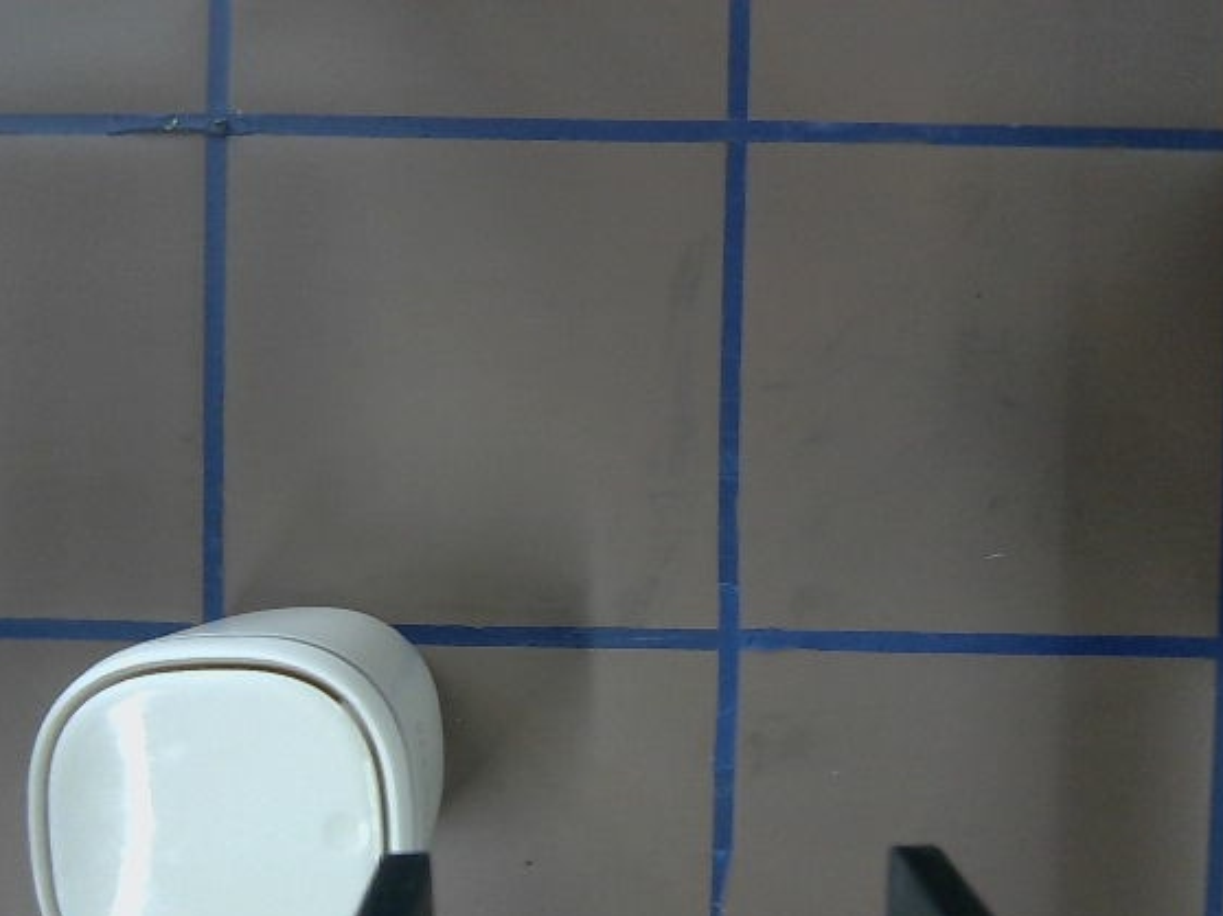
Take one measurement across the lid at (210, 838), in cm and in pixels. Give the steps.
True span ≈ 12.1 cm
Edges: (35, 853), (382, 824)
Apparent span = √((382 - 35)² + (853 - 824)²) = 348 px
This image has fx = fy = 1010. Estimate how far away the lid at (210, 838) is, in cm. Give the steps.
Distance from the camera = focal length × true span / apparent span = 1010 × 12.1 / 348 = 35.1 cm
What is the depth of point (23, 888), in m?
0.488
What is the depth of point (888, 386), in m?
0.472
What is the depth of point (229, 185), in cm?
46.8
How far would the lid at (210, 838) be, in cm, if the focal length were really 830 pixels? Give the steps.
Distance from the camera = focal length × true span / apparent span = 830 × 12.1 / 348 = 28.9 cm
